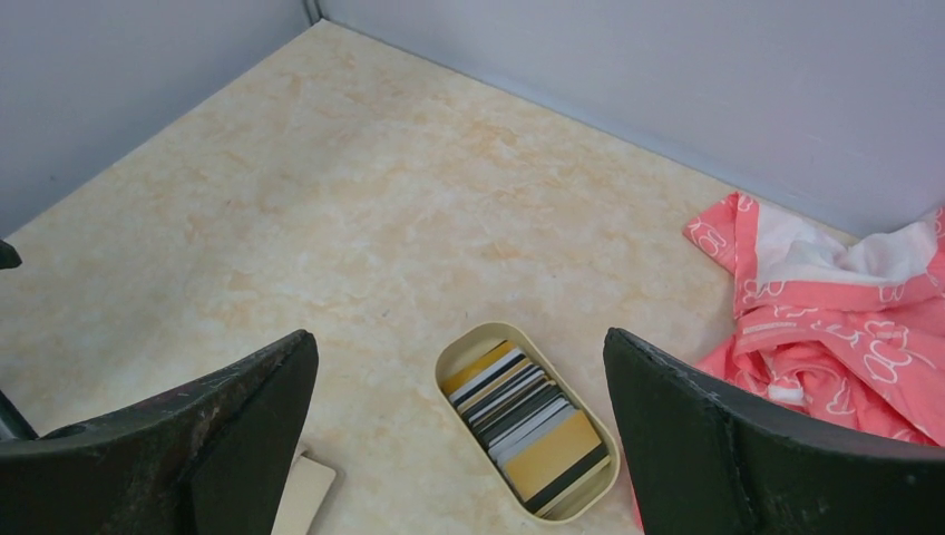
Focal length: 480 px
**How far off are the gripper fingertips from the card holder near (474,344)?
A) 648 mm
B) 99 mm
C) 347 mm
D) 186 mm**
C) 347 mm

